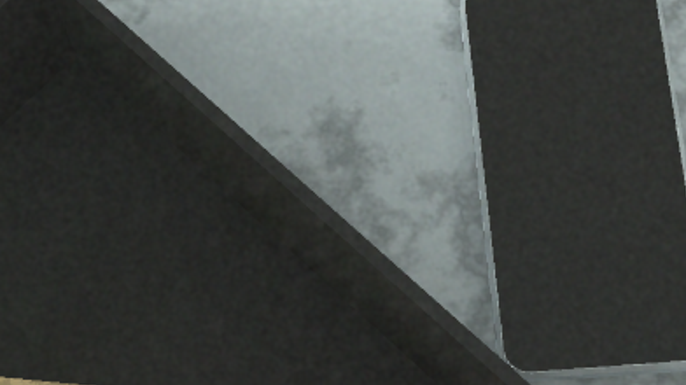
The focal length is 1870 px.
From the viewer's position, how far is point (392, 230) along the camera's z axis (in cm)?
68.6

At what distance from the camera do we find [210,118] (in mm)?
623

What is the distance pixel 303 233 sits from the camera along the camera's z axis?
25.38 inches

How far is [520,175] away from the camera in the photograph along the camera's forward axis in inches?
26.90

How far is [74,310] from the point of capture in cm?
67.6

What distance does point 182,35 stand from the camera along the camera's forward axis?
2.352 feet

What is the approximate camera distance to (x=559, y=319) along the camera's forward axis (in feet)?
2.18

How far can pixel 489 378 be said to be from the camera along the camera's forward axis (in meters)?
0.60
